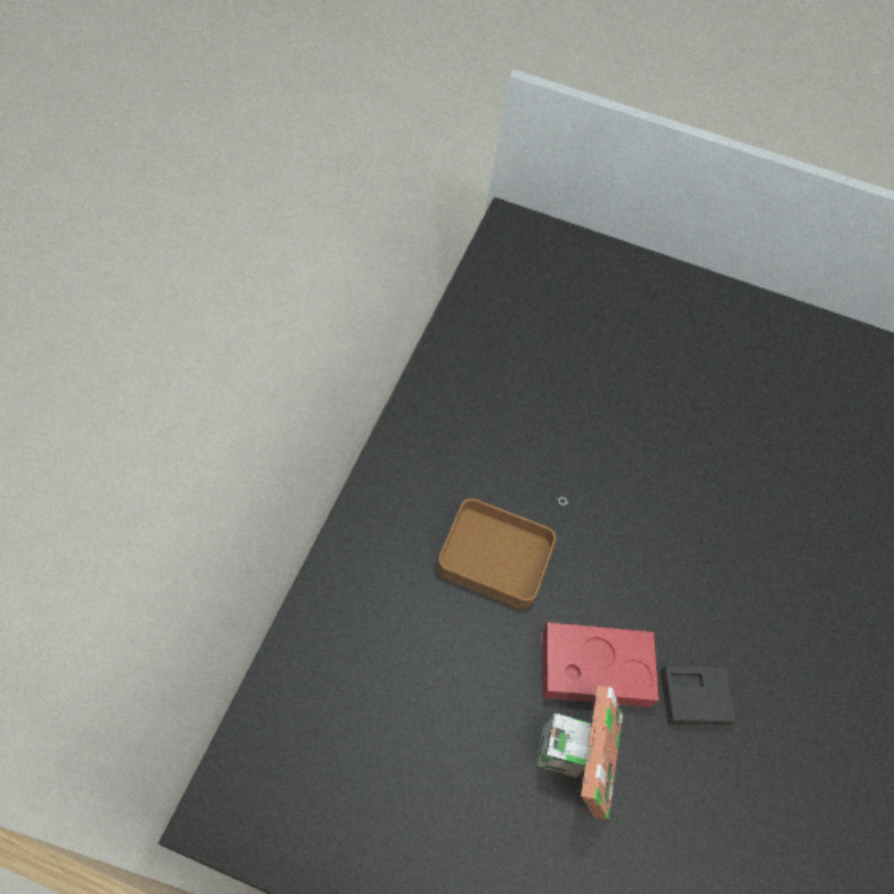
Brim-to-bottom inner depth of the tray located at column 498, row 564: 2.8 cm
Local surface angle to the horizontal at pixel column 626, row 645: 0°
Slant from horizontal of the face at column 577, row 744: 0°
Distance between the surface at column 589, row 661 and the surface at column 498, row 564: 17.7 cm
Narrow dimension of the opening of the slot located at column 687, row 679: 1.6 cm
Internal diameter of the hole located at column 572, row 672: 2.0 cm
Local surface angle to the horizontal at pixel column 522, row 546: 0°
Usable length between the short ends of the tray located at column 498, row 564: 13.2 cm
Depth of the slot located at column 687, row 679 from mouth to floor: 1.0 cm
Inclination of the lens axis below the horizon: 58°
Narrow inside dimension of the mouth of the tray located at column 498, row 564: 10.8 cm
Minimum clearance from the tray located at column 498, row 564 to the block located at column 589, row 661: 3.6 cm
